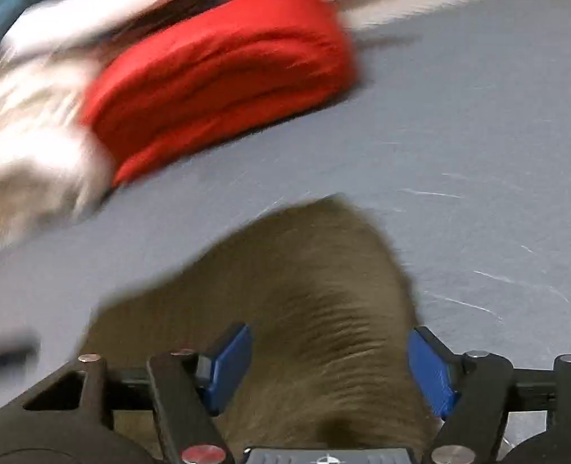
Compute the depth difference, pixel (103, 196) minus the bed located at (560, 138). (in cm) No need to be exact. Tell me briefly.
Estimated 55 cm.
Would you say pixel (549, 183) or pixel (85, 299) is farther from the camera? Tell me briefly.
Probably pixel (85, 299).
What's the z-distance of pixel (6, 248) from the camera? (in cm) No need to be exact. Answer in a sentence.
I'd estimate 113 cm.
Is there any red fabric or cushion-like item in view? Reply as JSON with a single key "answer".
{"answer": "yes"}
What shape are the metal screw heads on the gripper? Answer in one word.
Round
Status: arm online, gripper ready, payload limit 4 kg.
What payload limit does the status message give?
The payload limit is 4 kg.
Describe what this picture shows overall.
A piece of dark olive-brown cloth lies bunched up on a grey fabric surface, with black and blue gripper parts along the bottom edge. Behind it are a bright red, pillow-like item and something pale and blurry at the left.
